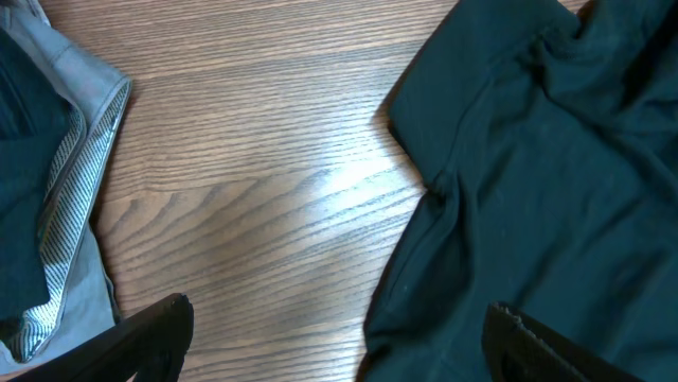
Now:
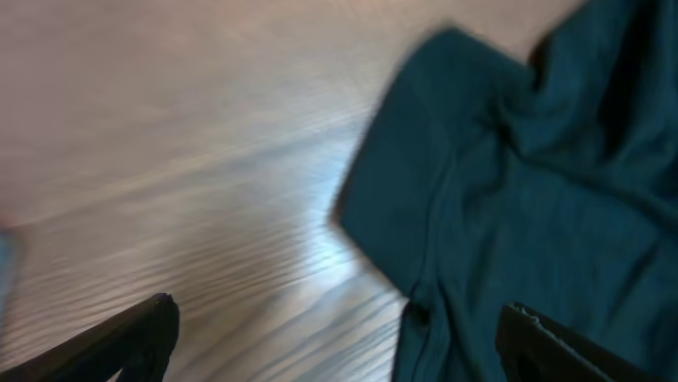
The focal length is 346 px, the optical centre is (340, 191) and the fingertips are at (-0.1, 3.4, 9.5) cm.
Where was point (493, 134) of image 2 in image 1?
[528, 74]
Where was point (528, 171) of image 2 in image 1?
[551, 110]
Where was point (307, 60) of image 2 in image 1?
out of view
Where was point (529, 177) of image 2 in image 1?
[550, 115]
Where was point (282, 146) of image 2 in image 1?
[349, 53]
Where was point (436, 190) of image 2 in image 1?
[471, 109]
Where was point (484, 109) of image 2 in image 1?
[526, 50]
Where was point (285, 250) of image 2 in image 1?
[335, 138]
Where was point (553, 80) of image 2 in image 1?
[595, 32]
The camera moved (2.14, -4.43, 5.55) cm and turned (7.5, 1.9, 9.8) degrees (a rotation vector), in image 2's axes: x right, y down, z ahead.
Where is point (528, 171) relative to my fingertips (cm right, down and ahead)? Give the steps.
In image 1: (551, 110)
Lens distortion: small
Corrected for the turn = (551, 110) rotated by (-7.5, -1.9, -9.8) degrees = (518, 126)
Disparity in y = 126 - 171 = -45 px
Pixels from centre = 126 - 191 = -65 px
Depth = (focal length * move down - pixels from centre * move ahead) / disparity = (346 * (-4.43) - (-65) * 5.55) / (-45) = (-1532.78 - (-360.75)) / (-45) = -1172.03 / (-45) = 26.0 cm
Right of the camera = (x - centre x) * depth / focal length = (528 - 340) * 26.0 / 346 = 14.1 cm
Down from the camera = (y - centre y) * depth / focal length = (171 - 191) * 26.0 / 346 = -1.5 cm
Offset = (right, down, depth) - fingertips = (14.1, -1.5, 26.0) - (-0.1, 3.4, 9.5) = (14.2, -4.9, 16.5) cm
Between the fingers? no
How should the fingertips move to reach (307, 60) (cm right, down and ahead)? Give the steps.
In image 1: out of view, so can't triangulate
Depth ≈ 24.7 cm
Right of the camera = (x - centre x) * depth / focal length = (307 - 340) * 24.7 / 346 = -2.4 cm
Down from the camera = (y - centre y) * depth / focal length = (60 - 191) * 24.7 / 346 = -9.4 cm
Offset = (right, down, depth) - fingertips = (-2.4, -9.4, 24.7) - (-0.1, 3.4, 9.5) = (-2.3, -12.8, 15.2) cm
Between the fingers? no
